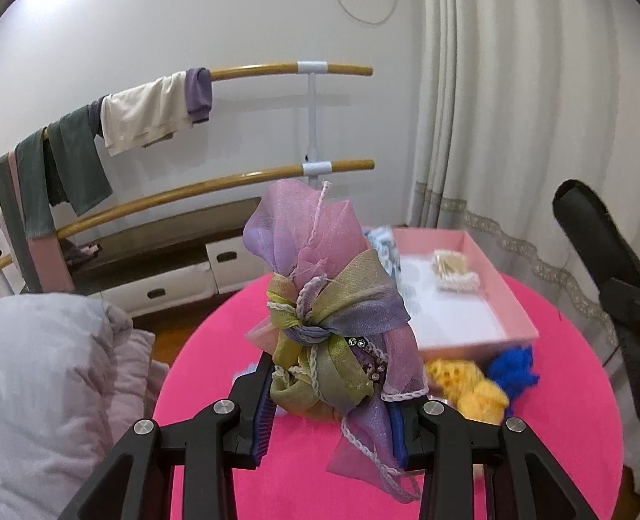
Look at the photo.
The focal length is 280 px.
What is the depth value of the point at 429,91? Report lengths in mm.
about 1318 mm
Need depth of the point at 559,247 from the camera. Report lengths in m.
about 0.883 m
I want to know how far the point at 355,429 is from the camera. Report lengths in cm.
about 8.2 cm
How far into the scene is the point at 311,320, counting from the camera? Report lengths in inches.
about 3.4 in
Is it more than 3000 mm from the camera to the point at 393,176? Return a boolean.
false
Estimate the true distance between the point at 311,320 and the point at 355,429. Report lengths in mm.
about 40 mm
